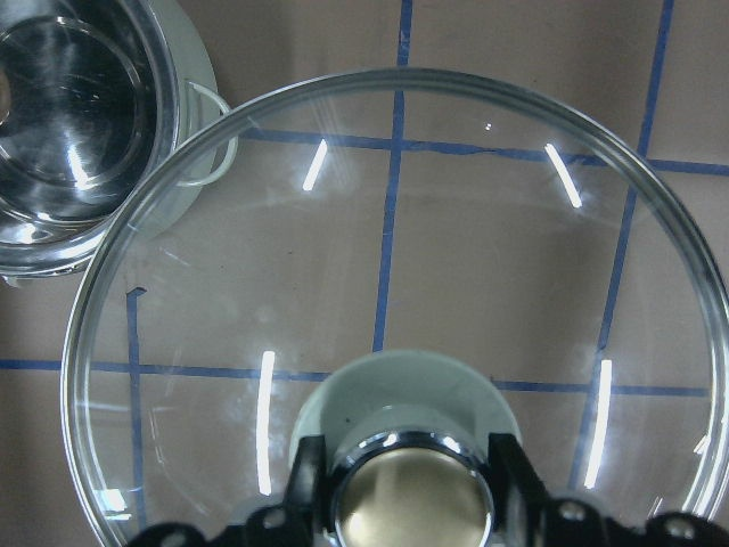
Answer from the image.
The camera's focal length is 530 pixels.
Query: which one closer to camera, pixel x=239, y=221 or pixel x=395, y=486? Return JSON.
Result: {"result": "pixel x=395, y=486"}
